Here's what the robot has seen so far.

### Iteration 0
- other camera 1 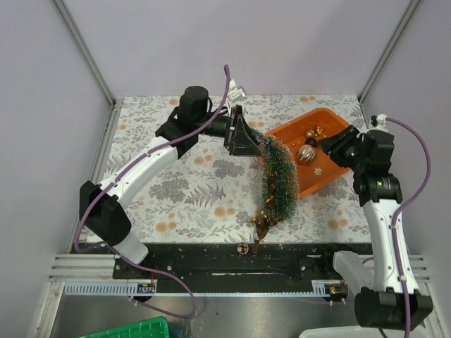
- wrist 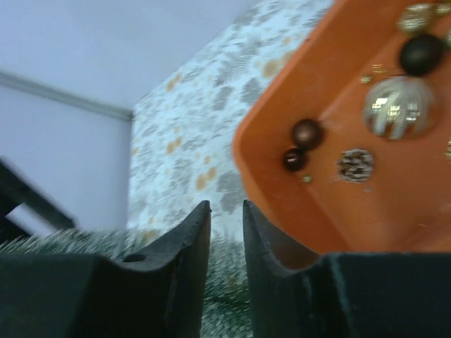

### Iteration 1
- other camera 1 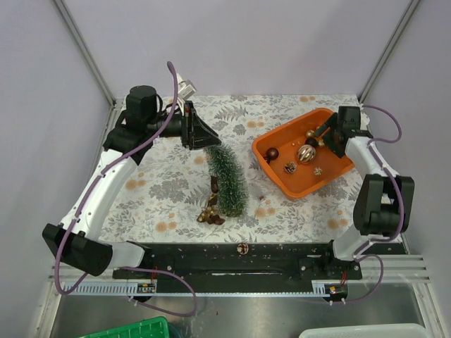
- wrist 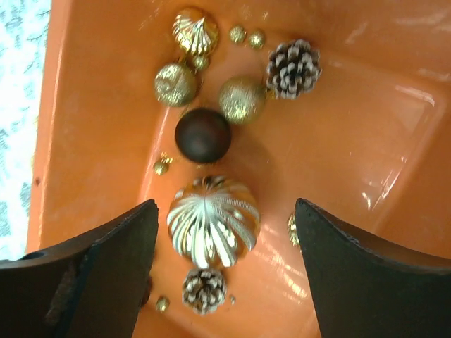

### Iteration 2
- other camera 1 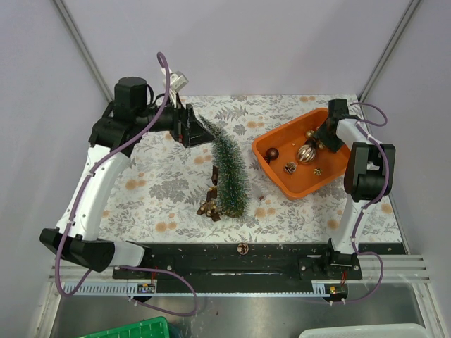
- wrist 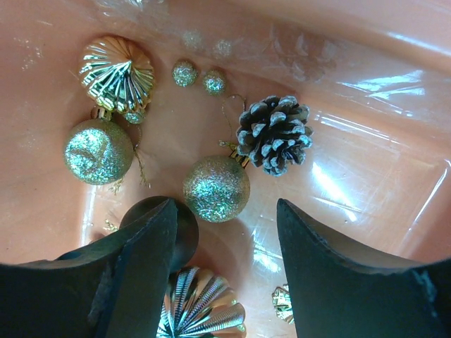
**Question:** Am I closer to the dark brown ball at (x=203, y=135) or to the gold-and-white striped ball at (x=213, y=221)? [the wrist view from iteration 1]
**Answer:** the gold-and-white striped ball

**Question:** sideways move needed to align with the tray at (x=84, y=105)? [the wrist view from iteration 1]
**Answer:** left 10.4 cm

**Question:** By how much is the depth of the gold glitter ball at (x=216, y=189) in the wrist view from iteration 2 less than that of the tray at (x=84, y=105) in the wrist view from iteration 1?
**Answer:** 6.6 cm

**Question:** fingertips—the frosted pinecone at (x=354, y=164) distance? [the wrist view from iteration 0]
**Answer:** 25.7 cm

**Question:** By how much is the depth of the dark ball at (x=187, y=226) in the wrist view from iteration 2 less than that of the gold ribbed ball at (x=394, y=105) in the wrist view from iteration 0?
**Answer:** 13.8 cm

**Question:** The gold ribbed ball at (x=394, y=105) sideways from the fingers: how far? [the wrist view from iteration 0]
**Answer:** right 18.1 cm

